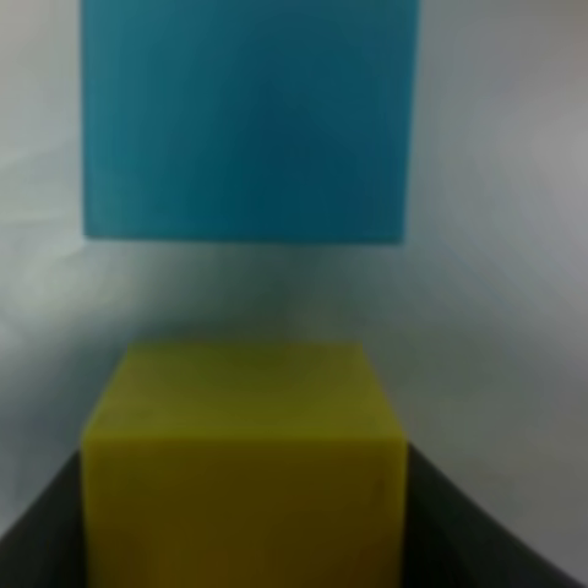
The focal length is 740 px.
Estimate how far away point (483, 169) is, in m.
0.129
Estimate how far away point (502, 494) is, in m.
0.102
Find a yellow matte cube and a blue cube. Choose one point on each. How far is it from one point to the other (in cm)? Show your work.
Yellow matte cube: pixel (245, 464), depth ≈ 9.2 cm
Blue cube: pixel (245, 119), depth ≈ 10.8 cm
Difference in the image plane ≈ 4.6 cm
Depth difference = 10.8 - 9.2 = 1.6 cm
Total distance = √(difference in the image plane² + depth difference²) = √(4.6² + 1.6²) = 4.9 cm
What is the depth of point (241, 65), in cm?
10.7
